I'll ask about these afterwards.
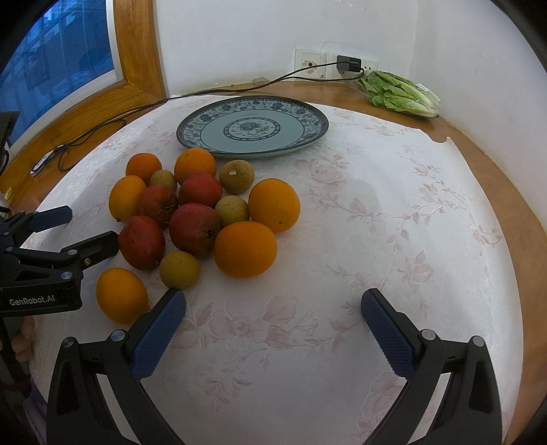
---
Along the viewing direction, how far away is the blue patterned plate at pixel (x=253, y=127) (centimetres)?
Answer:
Along the camera's viewing axis, the blue patterned plate at pixel (x=253, y=127) is 23.3 cm out.
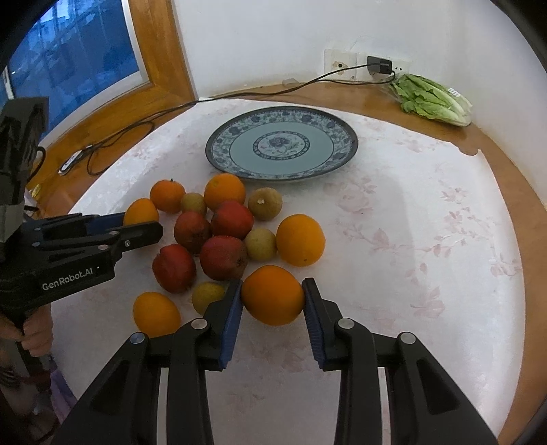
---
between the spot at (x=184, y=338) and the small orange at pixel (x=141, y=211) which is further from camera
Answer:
Seen from the camera, of the spot at (x=184, y=338) and the small orange at pixel (x=141, y=211) the further one is the small orange at pixel (x=141, y=211).
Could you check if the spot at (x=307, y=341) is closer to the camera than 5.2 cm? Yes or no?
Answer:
no
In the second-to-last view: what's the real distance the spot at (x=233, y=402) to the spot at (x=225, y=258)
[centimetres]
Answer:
As the crow flies, the spot at (x=233, y=402) to the spot at (x=225, y=258) is 7.7 cm.
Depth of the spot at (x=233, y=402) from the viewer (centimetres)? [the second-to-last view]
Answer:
The spot at (x=233, y=402) appears at a camera distance of 7.7 cm.
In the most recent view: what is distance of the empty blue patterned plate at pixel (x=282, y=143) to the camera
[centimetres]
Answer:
Measured from the camera, the empty blue patterned plate at pixel (x=282, y=143) is 23.7 cm away.
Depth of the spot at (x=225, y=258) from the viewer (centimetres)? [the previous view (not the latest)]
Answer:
The spot at (x=225, y=258) sits 10.6 cm from the camera.
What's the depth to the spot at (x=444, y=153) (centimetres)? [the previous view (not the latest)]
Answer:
In camera coordinates, the spot at (x=444, y=153) has a depth of 23.1 cm.
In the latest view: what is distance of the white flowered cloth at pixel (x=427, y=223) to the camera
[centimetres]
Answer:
The distance from the camera to the white flowered cloth at pixel (x=427, y=223) is 15.7 cm.
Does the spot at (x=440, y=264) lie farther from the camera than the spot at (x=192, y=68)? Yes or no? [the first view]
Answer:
no
